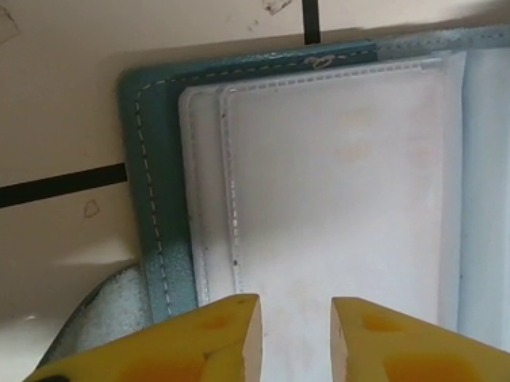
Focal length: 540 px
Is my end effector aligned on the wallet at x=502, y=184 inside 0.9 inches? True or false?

False

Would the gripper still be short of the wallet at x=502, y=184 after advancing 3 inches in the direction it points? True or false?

False

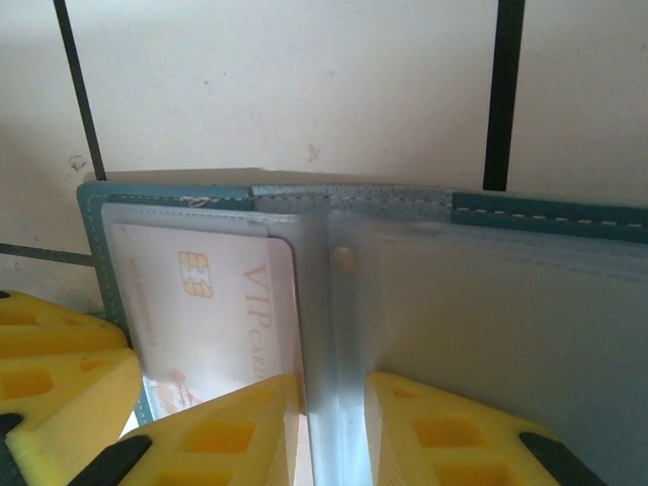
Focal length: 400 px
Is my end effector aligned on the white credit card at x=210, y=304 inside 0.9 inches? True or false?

False

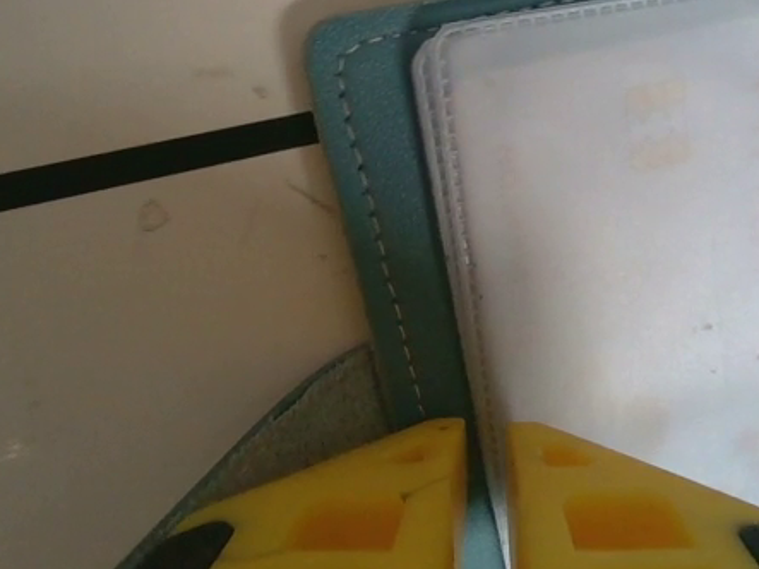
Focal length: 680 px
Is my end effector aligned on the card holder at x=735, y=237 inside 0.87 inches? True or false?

False

